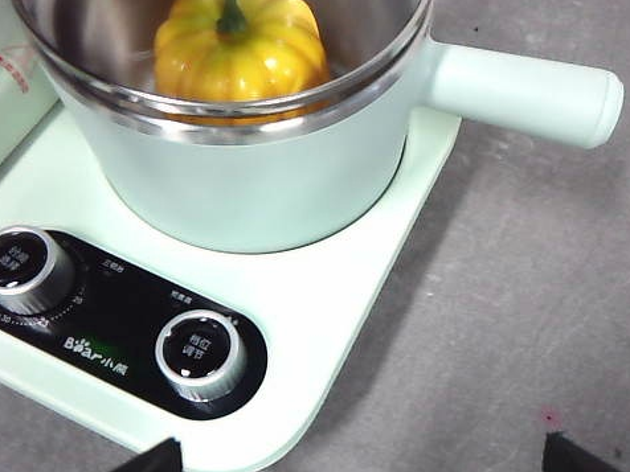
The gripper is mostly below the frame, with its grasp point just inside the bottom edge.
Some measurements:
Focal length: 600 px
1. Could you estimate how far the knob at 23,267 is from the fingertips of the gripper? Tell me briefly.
19.3 centimetres in a straight line.
